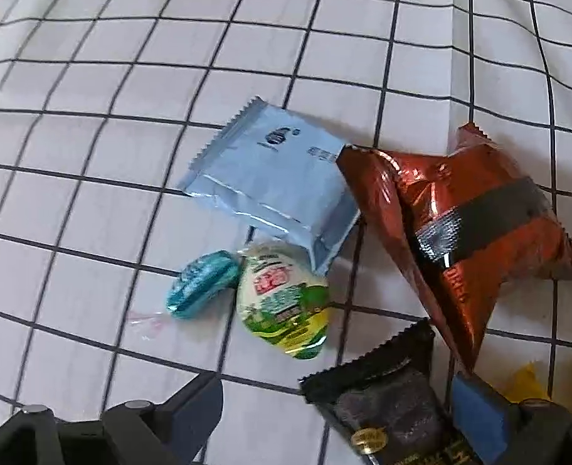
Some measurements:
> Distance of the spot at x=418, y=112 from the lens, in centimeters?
22.7 centimeters
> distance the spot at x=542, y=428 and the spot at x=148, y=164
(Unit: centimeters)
20.2 centimeters
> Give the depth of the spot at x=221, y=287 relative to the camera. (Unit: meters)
0.192 meters
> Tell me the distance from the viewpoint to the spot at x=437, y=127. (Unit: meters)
0.222 meters
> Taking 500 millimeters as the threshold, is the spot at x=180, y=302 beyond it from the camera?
no
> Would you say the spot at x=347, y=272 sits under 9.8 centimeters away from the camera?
no
